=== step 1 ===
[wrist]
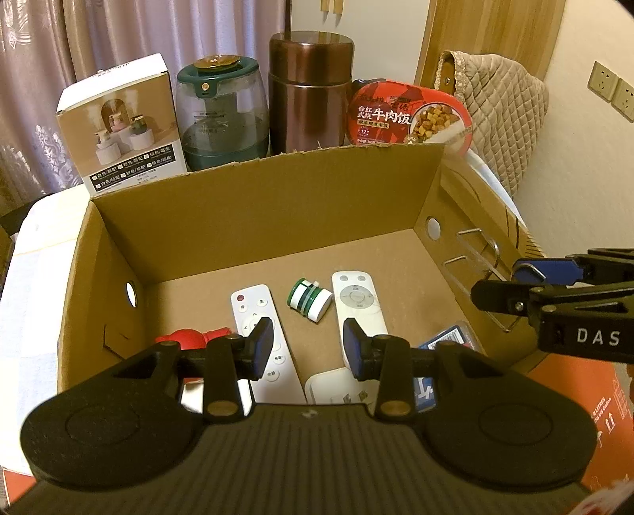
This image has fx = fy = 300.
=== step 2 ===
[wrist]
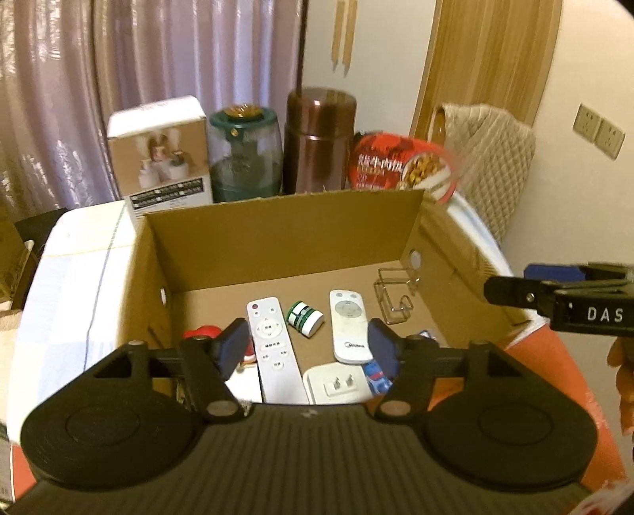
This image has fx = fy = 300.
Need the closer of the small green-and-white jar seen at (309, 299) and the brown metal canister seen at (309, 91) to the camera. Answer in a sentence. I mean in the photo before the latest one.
The nearer to the camera, of the small green-and-white jar seen at (309, 299) and the brown metal canister seen at (309, 91), is the small green-and-white jar.
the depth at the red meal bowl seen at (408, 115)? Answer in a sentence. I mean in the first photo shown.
The estimated depth of the red meal bowl seen at (408, 115) from the camera is 39.4 cm.
